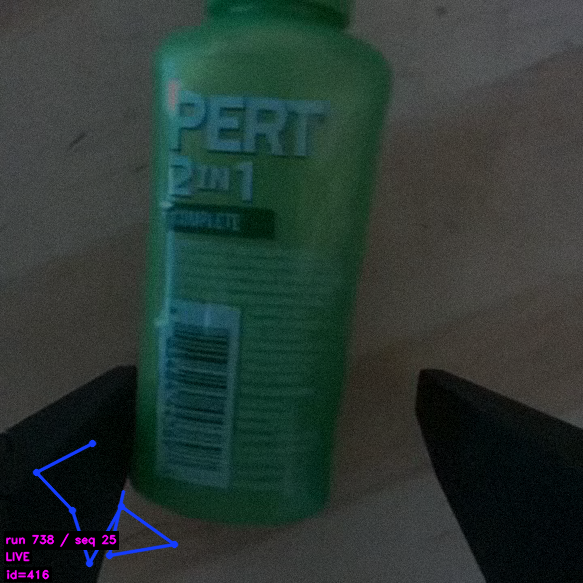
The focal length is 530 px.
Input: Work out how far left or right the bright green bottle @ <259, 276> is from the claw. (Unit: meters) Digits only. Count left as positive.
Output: 0.006
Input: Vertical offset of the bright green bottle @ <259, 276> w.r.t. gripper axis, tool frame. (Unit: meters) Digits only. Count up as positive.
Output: 0.032
